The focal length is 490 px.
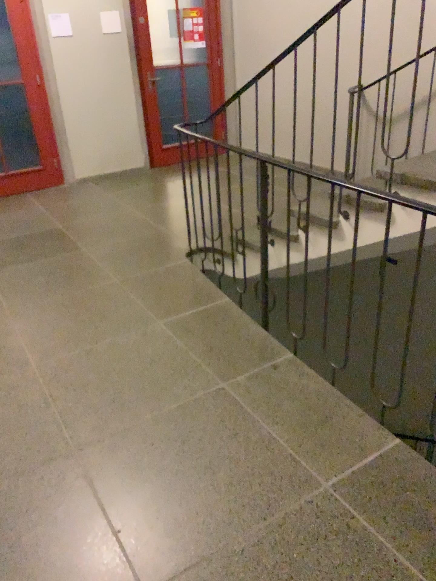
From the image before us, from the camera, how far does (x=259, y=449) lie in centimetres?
186

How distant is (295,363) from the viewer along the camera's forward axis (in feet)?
7.66

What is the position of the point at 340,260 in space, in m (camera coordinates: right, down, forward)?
(0.68, -0.13, 2.69)

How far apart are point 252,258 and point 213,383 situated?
3.74 feet

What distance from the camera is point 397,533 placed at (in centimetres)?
152

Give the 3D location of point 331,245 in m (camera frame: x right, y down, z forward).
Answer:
(0.66, -0.23, 2.81)

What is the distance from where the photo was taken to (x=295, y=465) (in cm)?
178

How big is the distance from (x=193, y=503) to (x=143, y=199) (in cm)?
367

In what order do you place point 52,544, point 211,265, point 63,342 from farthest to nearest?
point 211,265 → point 63,342 → point 52,544

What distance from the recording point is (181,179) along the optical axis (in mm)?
3395

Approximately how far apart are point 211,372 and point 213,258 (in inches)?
48.4

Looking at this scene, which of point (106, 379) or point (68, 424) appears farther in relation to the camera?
point (106, 379)

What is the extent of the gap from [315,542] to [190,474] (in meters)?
0.49

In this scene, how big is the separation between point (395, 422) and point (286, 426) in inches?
16.4

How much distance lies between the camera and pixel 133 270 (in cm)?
338

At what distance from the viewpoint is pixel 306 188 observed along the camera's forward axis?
2236 mm

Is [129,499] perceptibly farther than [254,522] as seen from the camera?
Yes

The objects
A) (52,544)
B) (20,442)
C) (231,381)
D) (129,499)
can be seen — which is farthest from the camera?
(231,381)

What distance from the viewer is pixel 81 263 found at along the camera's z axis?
3547 mm

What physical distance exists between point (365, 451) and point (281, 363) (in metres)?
0.62

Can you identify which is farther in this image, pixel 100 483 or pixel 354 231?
pixel 354 231

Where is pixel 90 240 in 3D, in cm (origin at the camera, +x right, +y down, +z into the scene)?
(-102, -35, 394)

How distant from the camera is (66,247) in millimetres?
3854
